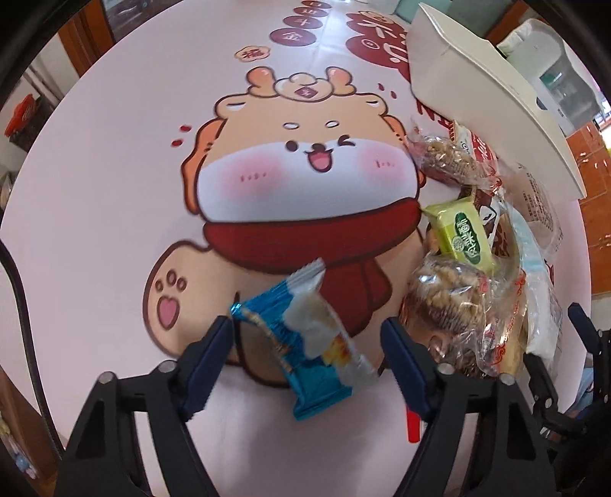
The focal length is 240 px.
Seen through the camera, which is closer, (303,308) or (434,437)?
(434,437)

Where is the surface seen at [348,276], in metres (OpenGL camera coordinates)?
(0.025, -0.010, -0.133)

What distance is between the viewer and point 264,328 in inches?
3.99

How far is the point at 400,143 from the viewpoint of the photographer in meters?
0.16

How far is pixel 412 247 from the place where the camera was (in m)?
0.14

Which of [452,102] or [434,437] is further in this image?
[452,102]

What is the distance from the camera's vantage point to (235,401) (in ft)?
0.36

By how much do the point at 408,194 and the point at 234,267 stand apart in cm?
12.7

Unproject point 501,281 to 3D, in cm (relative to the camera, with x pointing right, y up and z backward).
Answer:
(12.7, -1.4, -11.1)

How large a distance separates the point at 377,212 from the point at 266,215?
0.07 m

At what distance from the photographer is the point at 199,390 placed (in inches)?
2.70

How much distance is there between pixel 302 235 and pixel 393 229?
0.197 ft

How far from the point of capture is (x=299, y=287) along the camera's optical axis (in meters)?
0.11

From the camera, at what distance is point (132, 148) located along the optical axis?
126mm

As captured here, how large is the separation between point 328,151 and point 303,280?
0.09 m

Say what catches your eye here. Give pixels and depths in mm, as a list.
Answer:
- blue packet [306, 344]: 99 mm
- cartoon animal [298, 184]: 139 mm
- table [115, 191]: 119 mm
- green packet [464, 233]: 132 mm

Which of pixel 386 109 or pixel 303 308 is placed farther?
pixel 386 109

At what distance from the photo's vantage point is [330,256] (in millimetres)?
134
